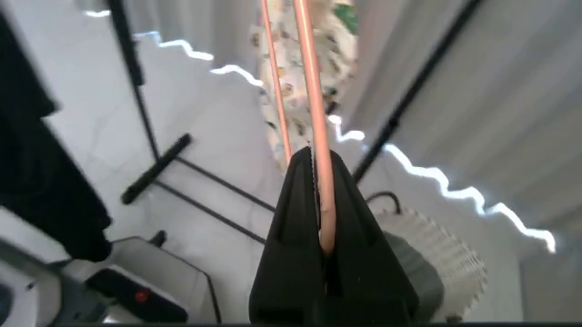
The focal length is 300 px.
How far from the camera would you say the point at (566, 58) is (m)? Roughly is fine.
0.80
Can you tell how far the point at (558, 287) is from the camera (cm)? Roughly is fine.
115
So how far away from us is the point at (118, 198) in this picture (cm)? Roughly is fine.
111
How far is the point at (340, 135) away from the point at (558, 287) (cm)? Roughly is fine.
108
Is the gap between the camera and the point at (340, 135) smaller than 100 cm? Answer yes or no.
no
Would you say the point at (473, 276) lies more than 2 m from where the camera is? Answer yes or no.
no
